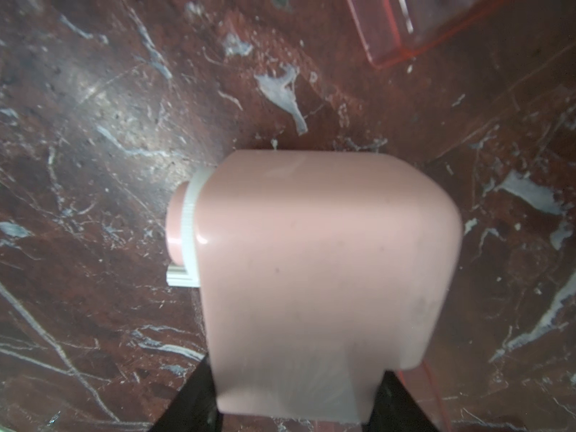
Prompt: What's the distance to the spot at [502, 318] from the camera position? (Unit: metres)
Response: Its depth is about 0.133 metres.

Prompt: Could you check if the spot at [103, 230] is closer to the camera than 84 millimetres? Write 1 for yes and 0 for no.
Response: 0

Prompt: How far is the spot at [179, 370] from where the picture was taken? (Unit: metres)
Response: Close to 0.157 metres.

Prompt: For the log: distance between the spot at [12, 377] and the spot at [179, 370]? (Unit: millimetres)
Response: My estimate is 114 millimetres.

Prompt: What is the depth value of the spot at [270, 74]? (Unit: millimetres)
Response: I'd estimate 89 millimetres.

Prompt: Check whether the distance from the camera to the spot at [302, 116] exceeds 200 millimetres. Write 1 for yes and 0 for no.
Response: 0

